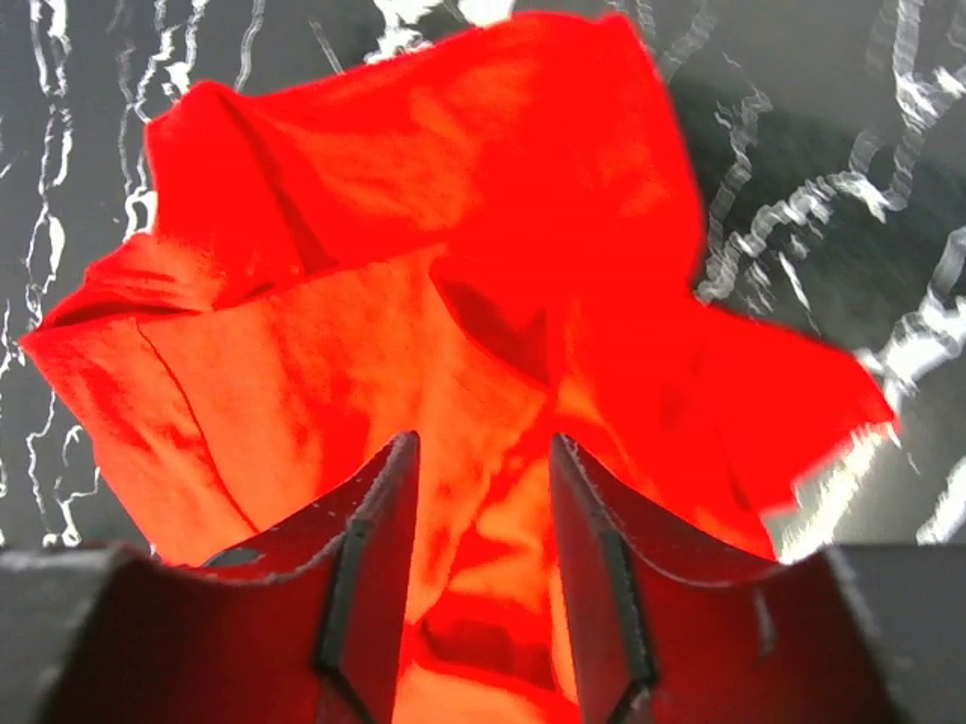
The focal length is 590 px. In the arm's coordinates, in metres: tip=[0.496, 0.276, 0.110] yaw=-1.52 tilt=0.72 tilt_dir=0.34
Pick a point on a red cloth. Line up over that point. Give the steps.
Red cloth: pixel (441, 242)
Where the gripper would land: (537, 380)
Error right in the picture ≈ -0.039 m
Error up in the picture ≈ 0.053 m
Picture right, in the arm's axes = (cos(yaw), sin(yaw)) = (cos(-1.52), sin(-1.52)) = (0.051, -0.999)
Picture up, in the arm's axes = (-sin(yaw), cos(yaw)) = (0.999, 0.051)
Move = error right × picture right + error up × picture up = -0.039 × (0.051, -0.999) + 0.053 × (0.999, 0.051) = (0.051, 0.042) m
Goal = tip + move = (0.496, 0.276) + (0.051, 0.042) = (0.547, 0.318) m
Length of the move = √(0.051² + 0.042²) = 0.066 m
Lined up to begin with (within 0.02 m)? 0.066 ≥ 0.02, so no
